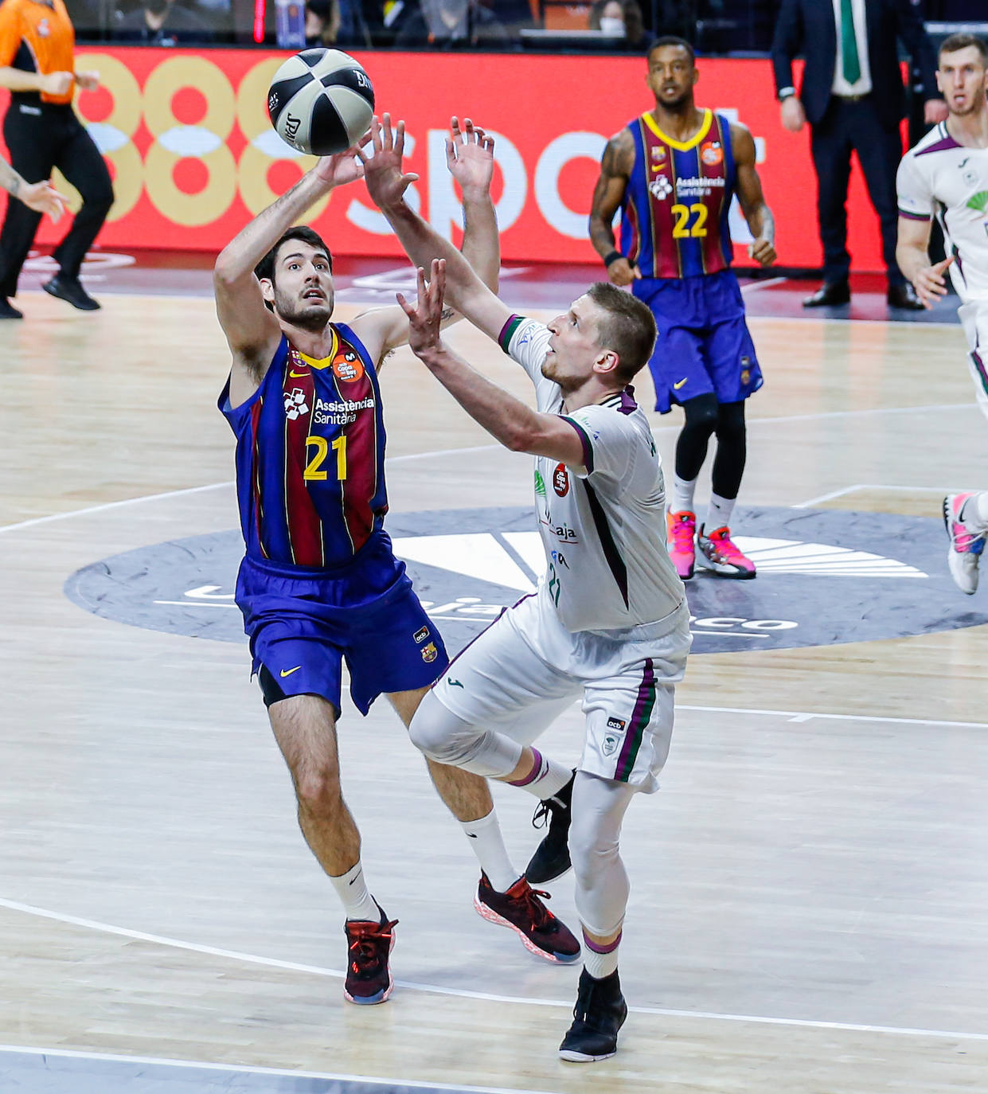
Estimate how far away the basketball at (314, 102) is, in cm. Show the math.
Edge pixels: (266, 101), (374, 101)
Physical size ≈ 28.4 cm
Size in the image = 374 − 266 = 108 px
Focal length ≈ 4190 px
Distance from the camera = focal length × physical size / size in the image = 4190 × 28.4 / 108 = 1101.8 cm
